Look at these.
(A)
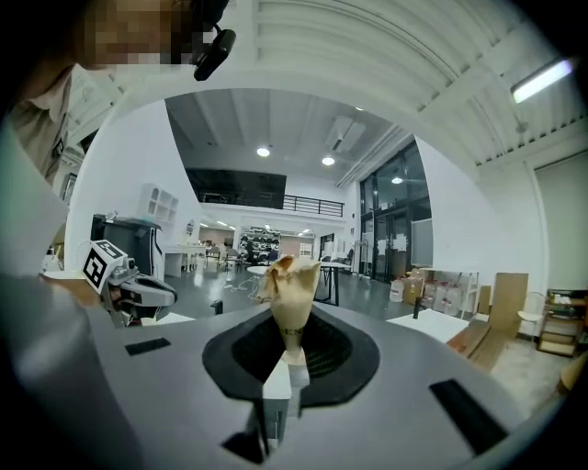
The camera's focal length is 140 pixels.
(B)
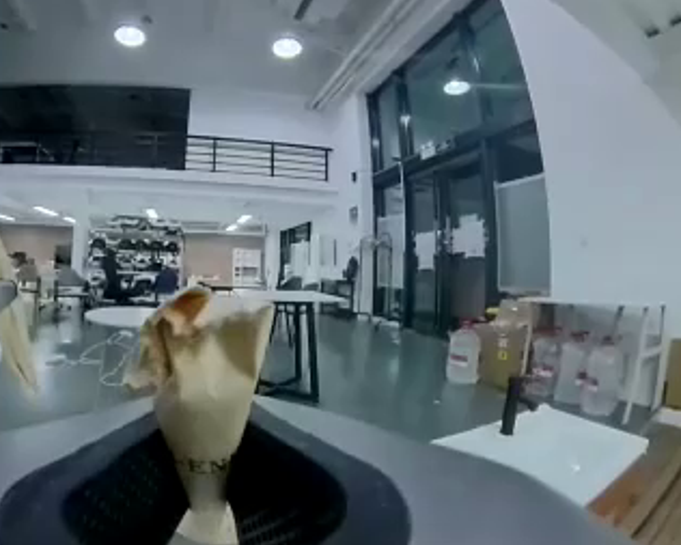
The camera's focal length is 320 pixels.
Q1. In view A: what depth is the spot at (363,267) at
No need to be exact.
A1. around 18 feet

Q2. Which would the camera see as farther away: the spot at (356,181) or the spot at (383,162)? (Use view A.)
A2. the spot at (356,181)

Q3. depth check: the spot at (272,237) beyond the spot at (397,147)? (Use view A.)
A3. yes

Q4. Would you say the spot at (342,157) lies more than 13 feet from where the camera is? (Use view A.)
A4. yes

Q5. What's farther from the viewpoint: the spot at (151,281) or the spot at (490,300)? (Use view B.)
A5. the spot at (151,281)

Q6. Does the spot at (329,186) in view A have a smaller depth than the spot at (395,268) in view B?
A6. no

